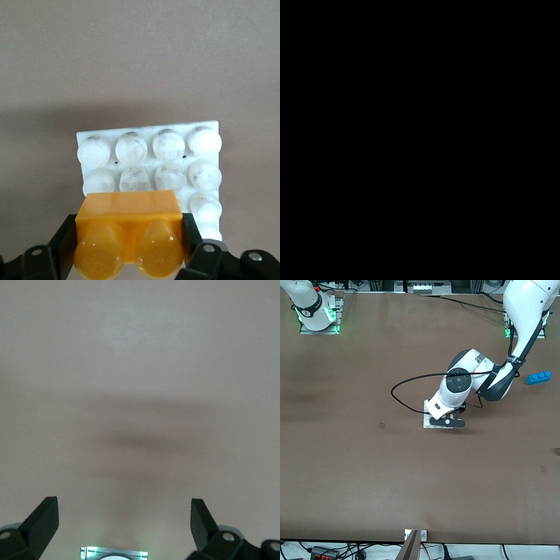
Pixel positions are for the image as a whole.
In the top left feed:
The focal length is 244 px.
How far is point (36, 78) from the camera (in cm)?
20.3
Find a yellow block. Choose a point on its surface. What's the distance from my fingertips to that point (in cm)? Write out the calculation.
Where the fingertips would meet: at (131, 223), depth ~ 16.4 cm
Yellow block: at (128, 230), depth ~ 13.5 cm
Forward = object depth - fingertip depth = 13.5 - 16.4 = -2.9 cm
Right of the fingertips ~ 0.1 cm
Down from the fingertips ~ -0.7 cm
Distance = sqrt(forward**2 + right**2 + down**2) = sqrt((-2.9)**2 + 0.1**2 + (-0.7)**2) = 3.0 cm
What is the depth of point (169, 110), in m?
0.214
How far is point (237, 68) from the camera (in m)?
0.208
